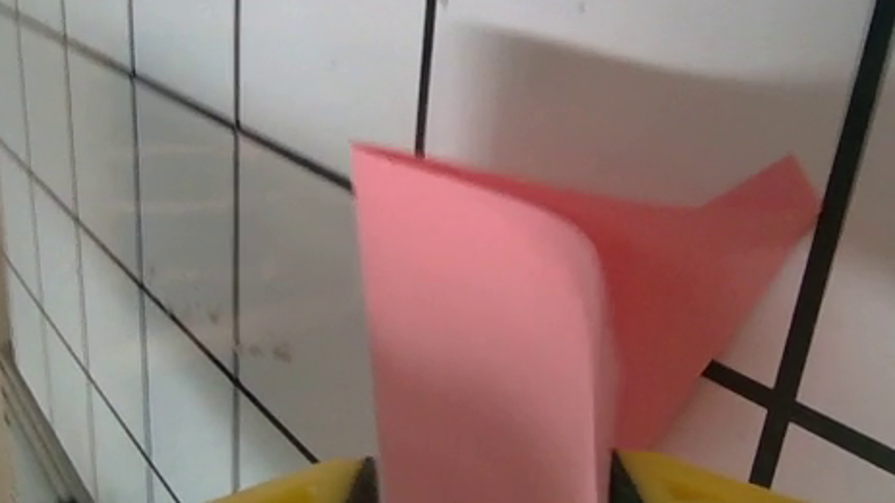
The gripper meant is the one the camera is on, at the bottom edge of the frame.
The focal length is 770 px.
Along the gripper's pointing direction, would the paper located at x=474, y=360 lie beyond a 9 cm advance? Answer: No.
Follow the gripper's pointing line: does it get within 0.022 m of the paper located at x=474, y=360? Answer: Yes.
